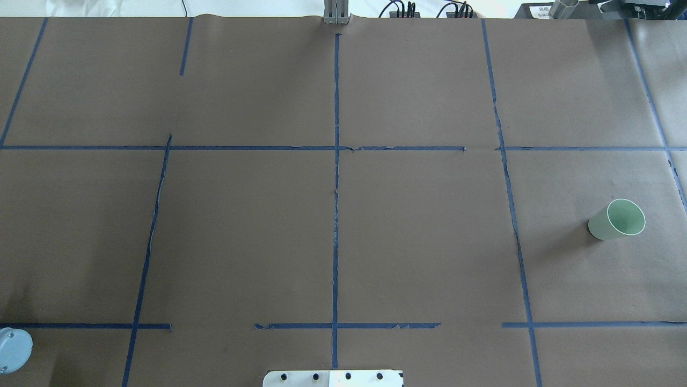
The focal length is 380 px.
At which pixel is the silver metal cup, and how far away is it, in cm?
(560, 9), 107.6 cm
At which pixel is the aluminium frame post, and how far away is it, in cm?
(335, 12), 98.8 cm
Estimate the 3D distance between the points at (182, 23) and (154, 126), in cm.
31.7
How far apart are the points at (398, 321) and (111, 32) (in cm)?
105.5
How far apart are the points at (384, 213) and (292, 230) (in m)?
0.207
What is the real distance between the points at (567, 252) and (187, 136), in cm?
90.8
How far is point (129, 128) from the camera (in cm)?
91.1
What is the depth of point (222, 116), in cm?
93.0
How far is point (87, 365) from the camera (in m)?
0.728
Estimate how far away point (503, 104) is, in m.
0.943
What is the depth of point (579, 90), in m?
0.968
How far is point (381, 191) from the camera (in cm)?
86.2
